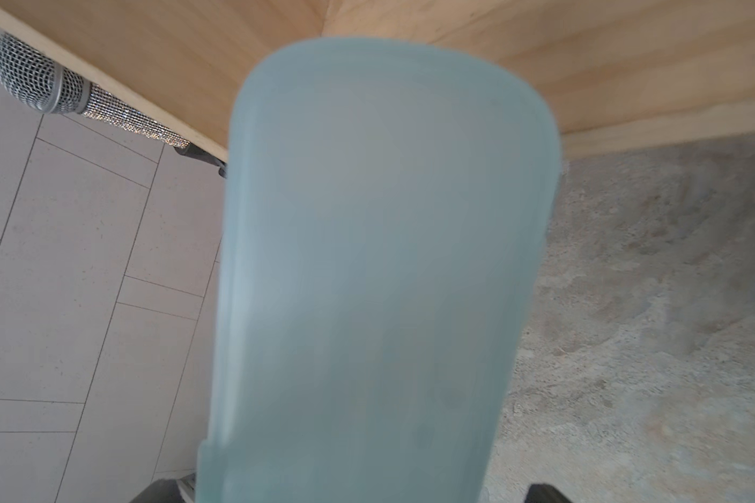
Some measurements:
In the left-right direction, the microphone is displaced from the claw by 21.7 cm to the left.
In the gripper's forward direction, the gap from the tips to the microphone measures 21.8 cm.
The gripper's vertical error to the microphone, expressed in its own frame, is 10.1 cm up.
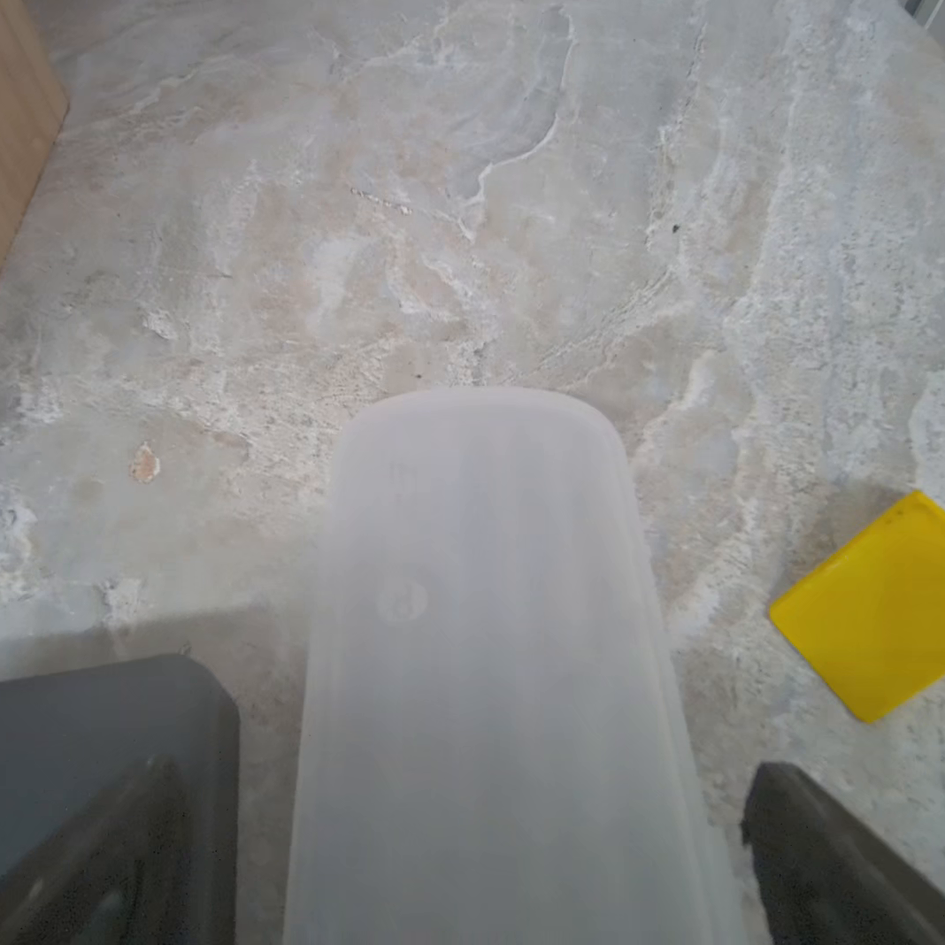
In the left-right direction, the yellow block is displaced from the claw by 9.7 cm to the right.
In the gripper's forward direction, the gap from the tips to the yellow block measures 4.0 cm.
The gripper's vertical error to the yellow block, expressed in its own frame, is 0.3 cm up.
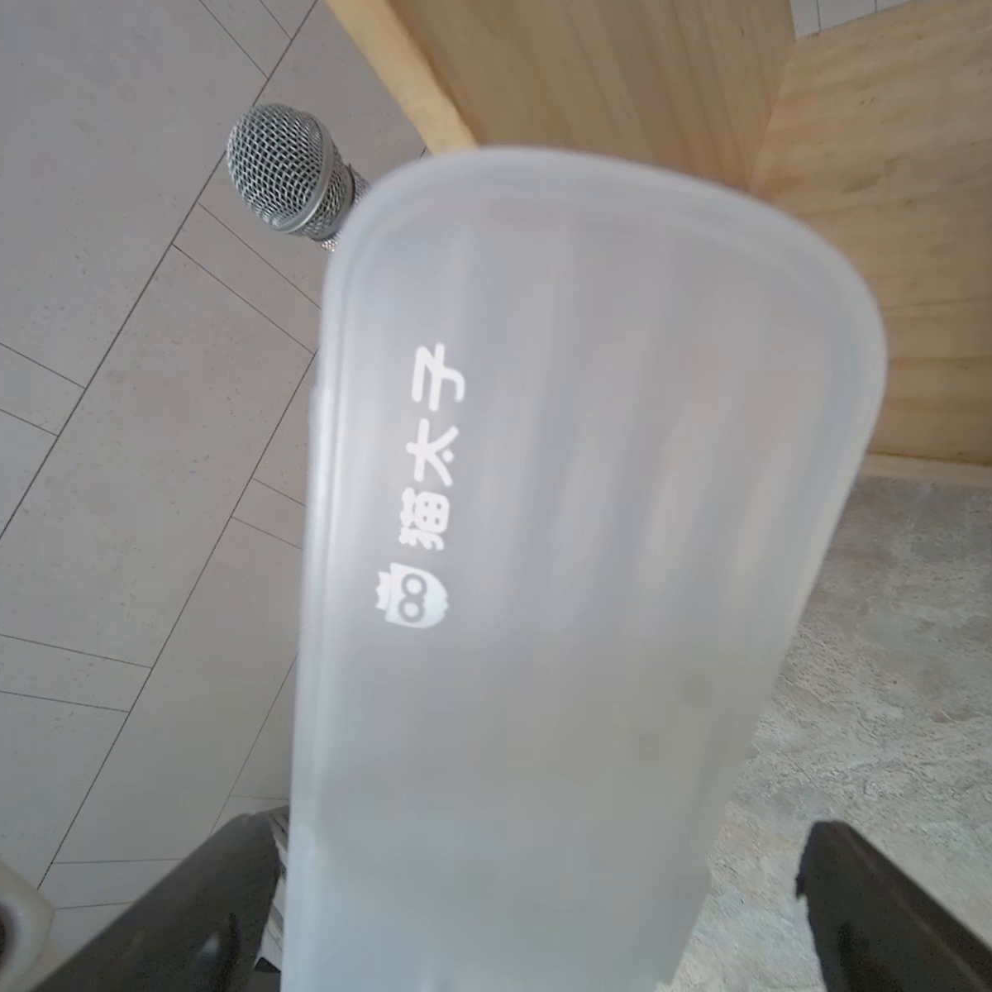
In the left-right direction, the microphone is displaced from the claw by 11.1 cm to the left.
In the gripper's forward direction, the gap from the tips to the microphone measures 23.0 cm.
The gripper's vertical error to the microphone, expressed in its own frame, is 10.5 cm up.
